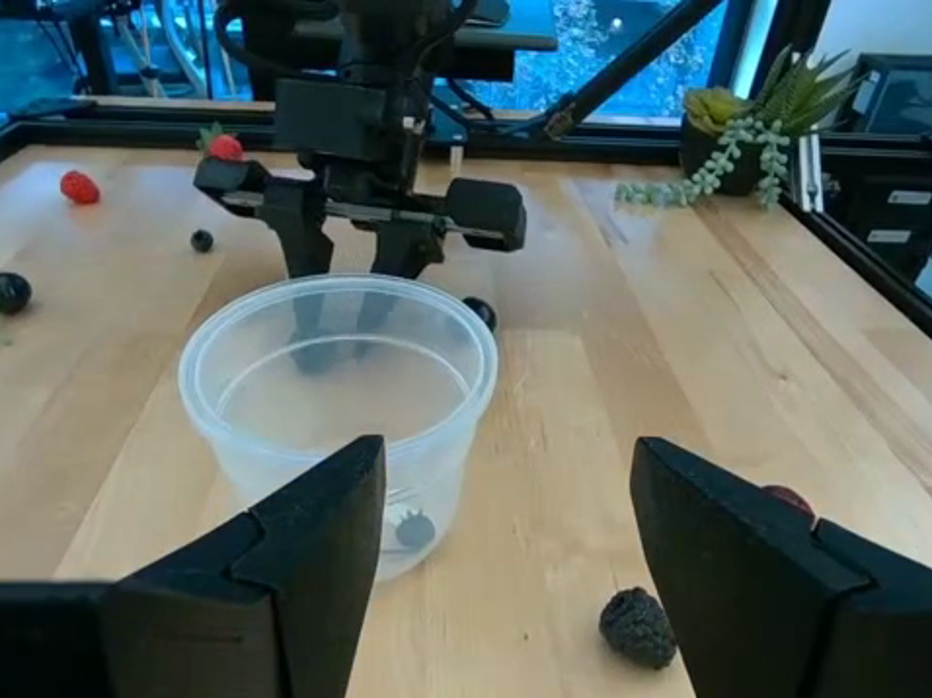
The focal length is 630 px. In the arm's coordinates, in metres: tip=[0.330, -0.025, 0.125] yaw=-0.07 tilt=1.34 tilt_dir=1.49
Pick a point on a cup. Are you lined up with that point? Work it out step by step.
Cup: pixel (344, 420)
Where the gripper would land, going straight down: below the image
Error right in the image ≈ -0.055 m
Error up in the image ≈ 0.136 m
Image right, in the arm's axes = (cos(yaw), sin(yaw)) = (cos(-0.07), sin(-0.07)) = (0.998, -0.070)
Image up, in the arm's axes = (-sin(yaw), cos(yaw)) = (0.070, 0.998)
Move = error right * image right + error up * image up = -0.055 * (0.998, -0.070) + 0.136 * (0.070, 0.998) = (-0.045, 0.140) m
New position = tip + move = (0.330, -0.025) + (-0.045, 0.140) = (0.285, 0.115) m
Length of the move = sqrt((-0.045)^2 + 0.140^2) = 0.147 m
Lined up (within 0.02 m)? 0.147 >= 0.02, so no
